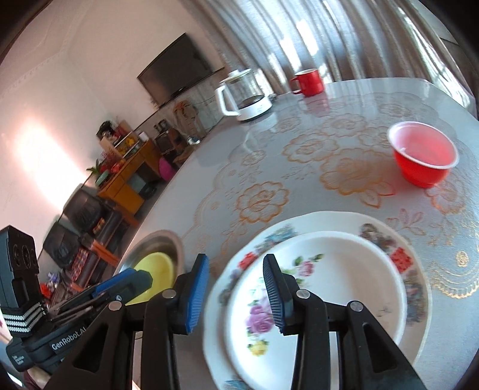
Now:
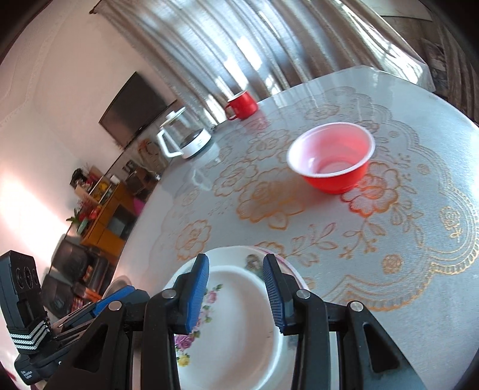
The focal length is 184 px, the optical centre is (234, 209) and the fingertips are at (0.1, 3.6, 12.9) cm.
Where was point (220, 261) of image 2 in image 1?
[319, 227]
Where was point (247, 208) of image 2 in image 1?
[333, 179]
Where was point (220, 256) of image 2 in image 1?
[320, 221]
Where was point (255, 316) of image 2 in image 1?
[367, 289]
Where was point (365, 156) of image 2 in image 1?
[453, 160]
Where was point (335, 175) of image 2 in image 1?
[433, 168]
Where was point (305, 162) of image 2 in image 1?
[400, 149]
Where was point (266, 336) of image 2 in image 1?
[382, 309]
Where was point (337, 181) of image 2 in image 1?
[433, 174]
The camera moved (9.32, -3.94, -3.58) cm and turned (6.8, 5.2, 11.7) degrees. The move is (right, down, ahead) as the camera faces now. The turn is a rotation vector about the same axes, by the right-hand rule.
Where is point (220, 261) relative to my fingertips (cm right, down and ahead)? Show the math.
Match in image 1: (319, 227)
Lens distortion: too large to triangulate
Depth ≈ 19.8 cm
Right of the camera ≈ -1.6 cm
Down from the camera ≈ 5.8 cm
From the fingertips = (right, down, depth) - fingertips = (-1.6, 5.8, 19.8) - (0.1, 3.6, 12.9) = (-1.7, 2.2, 6.9) cm
Is that point where the fingertips would close? no
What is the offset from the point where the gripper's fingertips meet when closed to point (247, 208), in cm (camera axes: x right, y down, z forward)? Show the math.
Match in image 1: (333, 179)
Lens distortion: too large to triangulate
Depth ≈ 29.3 cm
Right of the camera = (x - centre x) * depth / focal length = (247 - 234) * 29.3 / 184 = 2.1 cm
Down from the camera = (y - centre y) * depth / focal length = (208 - 209) * 29.3 / 184 = -0.2 cm
From the fingertips = (right, down, depth) - fingertips = (2.1, -0.2, 29.3) - (0.1, 3.6, 12.9) = (2.0, -3.8, 16.4) cm
Is that point where the fingertips would close? no
